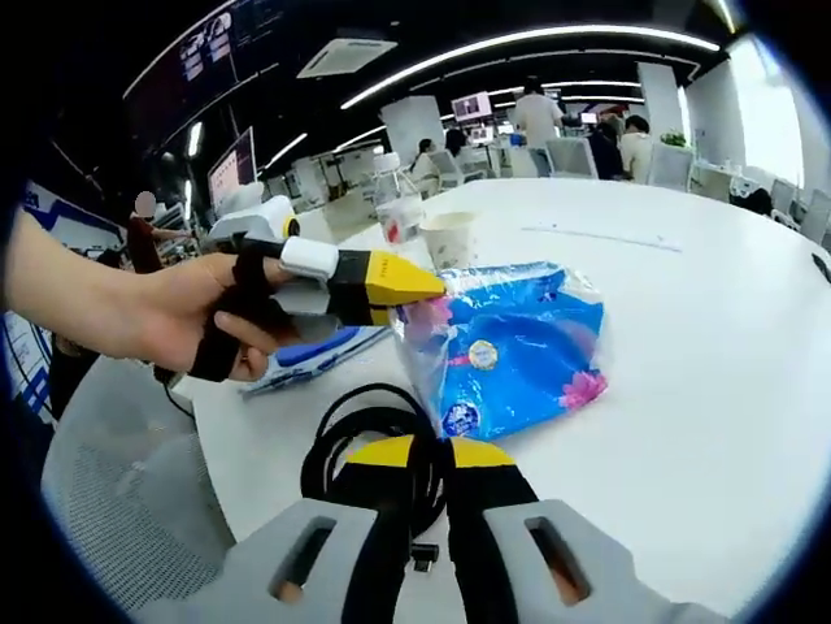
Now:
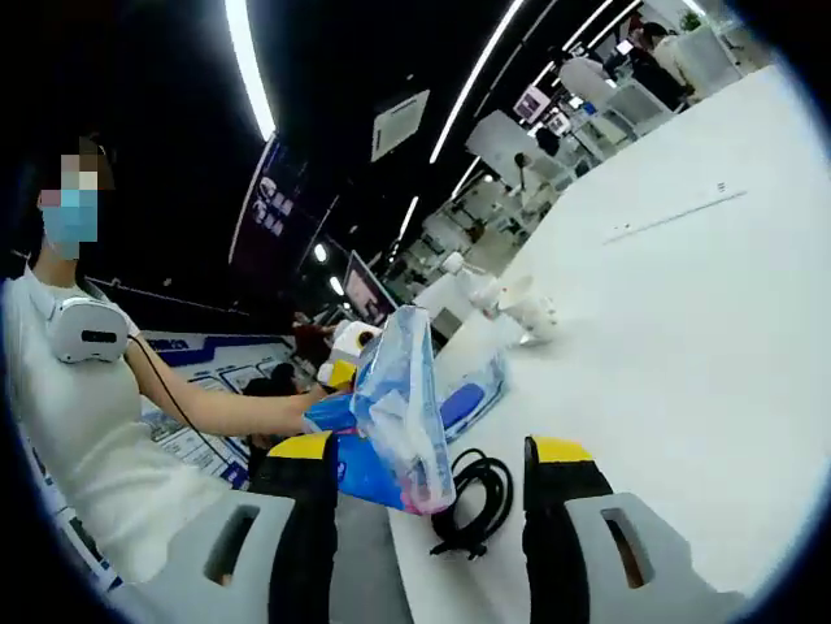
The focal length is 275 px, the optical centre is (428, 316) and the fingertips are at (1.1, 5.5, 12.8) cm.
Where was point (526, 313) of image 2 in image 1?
[455, 245]
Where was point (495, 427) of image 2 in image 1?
[374, 368]
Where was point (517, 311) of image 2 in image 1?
[444, 238]
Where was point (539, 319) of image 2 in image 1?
[463, 257]
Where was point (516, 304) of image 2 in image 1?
[449, 230]
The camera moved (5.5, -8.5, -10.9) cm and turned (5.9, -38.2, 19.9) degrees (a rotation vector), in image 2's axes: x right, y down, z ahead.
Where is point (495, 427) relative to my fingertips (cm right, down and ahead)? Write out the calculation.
Match in image 1: (374, 368)
Lens distortion: small
Corrected for the turn = (374, 368) rotated by (-5.9, 38.2, -19.9) degrees = (598, 389)
Parallax in x = 598 - 495 = 103 px
Pixels from centre = 598 - 428 = 170 px
Depth = (focal length × move right - pixels from centre × move ahead) / parallax = (275 × 5.5 - 170 × (-10.9)) / 103 = (1512.5 - (-1853)) / 103 = 3365.5 / 103 = 32.7 cm
Right of the camera ≈ 8.6 cm
Down from the camera ≈ 14.2 cm
Offset = (right, down, depth) - fingertips = (8.6, 14.2, 32.7) - (1.1, 5.5, 12.8) = (7.5, 8.7, 19.9) cm
Would the fingertips close on that exact spot? no
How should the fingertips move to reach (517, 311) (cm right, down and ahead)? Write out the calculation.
Match in image 1: (444, 238)
Lens distortion: small
Corrected for the turn = (444, 238) rotated by (-5.9, 38.2, -19.9) degrees = (627, 213)
Parallax in x = 627 - 517 = 110 px
Pixels from centre = 627 - 428 = 199 px
Depth = (focal length × move right - pixels from centre × move ahead) / parallax = (275 × 5.5 - 199 × (-10.9)) / 110 = (1512.5 - (-2169.1)) / 110 = 3681.6 / 110 = 33.5 cm
Right of the camera ≈ 11.2 cm
Down from the camera ≈ -0.7 cm
Offset = (right, down, depth) - fingertips = (11.2, -0.7, 33.5) - (1.1, 5.5, 12.8) = (10.1, -6.2, 20.7) cm
Would the fingertips close on that exact spot? no
